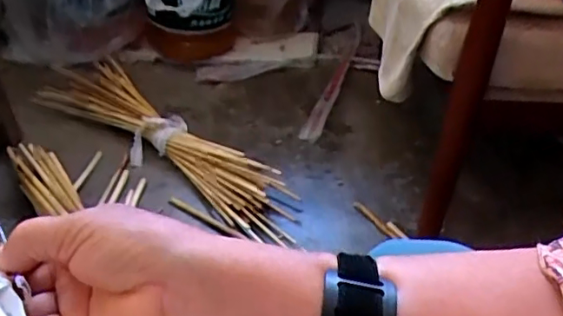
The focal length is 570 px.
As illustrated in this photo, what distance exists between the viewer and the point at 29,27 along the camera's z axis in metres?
1.293

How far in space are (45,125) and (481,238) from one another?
911 millimetres

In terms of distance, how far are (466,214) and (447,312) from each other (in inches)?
32.14

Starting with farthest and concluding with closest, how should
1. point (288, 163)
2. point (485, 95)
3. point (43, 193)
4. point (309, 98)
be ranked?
point (309, 98) → point (288, 163) → point (43, 193) → point (485, 95)

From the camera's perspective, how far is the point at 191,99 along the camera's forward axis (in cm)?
123.0

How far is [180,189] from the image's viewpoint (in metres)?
1.069

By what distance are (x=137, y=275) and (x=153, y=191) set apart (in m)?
0.813

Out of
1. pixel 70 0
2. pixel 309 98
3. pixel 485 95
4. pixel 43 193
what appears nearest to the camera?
pixel 485 95

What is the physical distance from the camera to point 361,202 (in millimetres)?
1076

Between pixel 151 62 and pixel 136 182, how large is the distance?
1.210 feet

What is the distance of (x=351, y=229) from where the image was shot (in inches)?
40.84

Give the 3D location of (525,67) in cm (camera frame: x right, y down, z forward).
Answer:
(32.0, -11.9, 74.8)

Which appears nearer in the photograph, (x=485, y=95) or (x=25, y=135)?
(x=485, y=95)

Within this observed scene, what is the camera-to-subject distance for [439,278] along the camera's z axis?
11.36 inches

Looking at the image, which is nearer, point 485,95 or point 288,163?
point 485,95

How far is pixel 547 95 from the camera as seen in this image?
77.0 centimetres

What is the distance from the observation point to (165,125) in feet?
3.726

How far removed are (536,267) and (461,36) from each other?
1.577ft

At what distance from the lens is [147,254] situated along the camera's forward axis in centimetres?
27.3

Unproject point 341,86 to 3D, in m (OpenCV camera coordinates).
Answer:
(0.143, -0.170, 1.348)

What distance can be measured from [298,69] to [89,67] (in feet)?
1.649

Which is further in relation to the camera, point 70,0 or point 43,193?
point 70,0

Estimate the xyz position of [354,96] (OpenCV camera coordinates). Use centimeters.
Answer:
(16.8, -14.2, 131.7)
